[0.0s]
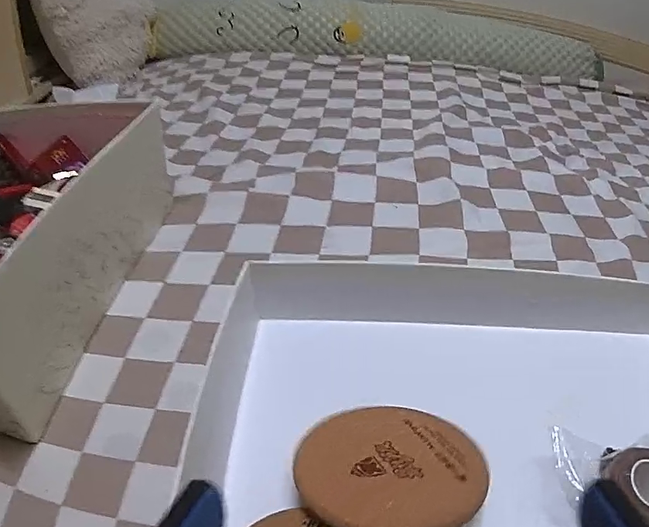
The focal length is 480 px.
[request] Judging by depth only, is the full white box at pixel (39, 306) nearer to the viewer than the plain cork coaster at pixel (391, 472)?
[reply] No
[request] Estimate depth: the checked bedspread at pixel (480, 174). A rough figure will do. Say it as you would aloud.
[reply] Forty-eight centimetres
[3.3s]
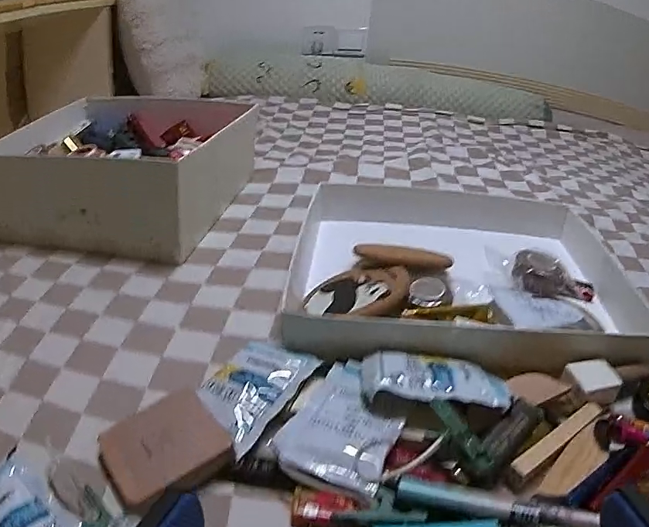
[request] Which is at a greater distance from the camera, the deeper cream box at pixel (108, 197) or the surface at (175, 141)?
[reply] The surface at (175, 141)
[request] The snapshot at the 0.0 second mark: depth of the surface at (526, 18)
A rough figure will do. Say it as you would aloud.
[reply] Eighty-six centimetres
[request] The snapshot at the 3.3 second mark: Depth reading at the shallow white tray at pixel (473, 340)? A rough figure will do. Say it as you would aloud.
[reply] Thirty-two centimetres
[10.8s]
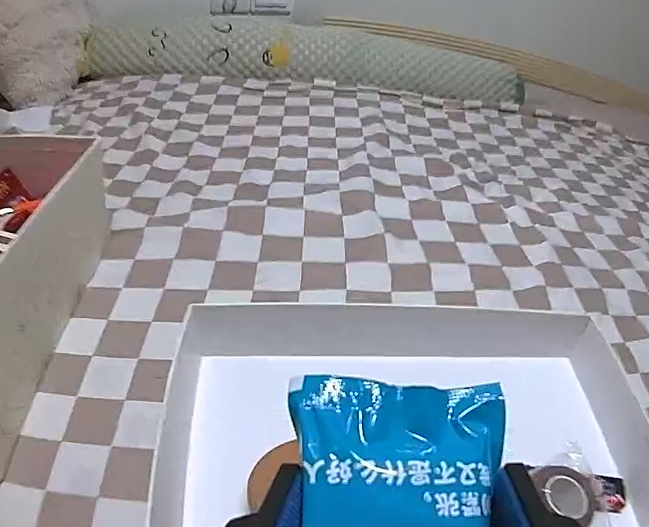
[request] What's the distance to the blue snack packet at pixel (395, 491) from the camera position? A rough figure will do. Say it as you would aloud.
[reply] Ten centimetres
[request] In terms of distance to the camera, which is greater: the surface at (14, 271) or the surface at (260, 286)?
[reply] The surface at (260, 286)
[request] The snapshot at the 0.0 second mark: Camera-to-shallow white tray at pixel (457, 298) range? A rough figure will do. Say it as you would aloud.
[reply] Thirty-one centimetres
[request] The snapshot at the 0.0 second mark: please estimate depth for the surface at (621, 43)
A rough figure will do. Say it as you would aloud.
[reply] Eighty-five centimetres
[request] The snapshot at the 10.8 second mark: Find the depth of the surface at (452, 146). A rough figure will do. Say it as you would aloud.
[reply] Sixty-nine centimetres
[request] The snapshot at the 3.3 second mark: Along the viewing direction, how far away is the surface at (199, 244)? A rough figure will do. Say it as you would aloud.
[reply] Fifty-three centimetres
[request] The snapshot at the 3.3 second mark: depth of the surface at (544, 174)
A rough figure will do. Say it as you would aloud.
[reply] Seventy-nine centimetres
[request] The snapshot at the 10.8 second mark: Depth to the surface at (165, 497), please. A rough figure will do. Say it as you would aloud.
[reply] Twenty-three centimetres
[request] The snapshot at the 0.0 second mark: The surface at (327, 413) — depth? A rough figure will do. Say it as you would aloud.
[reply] Twenty-seven centimetres
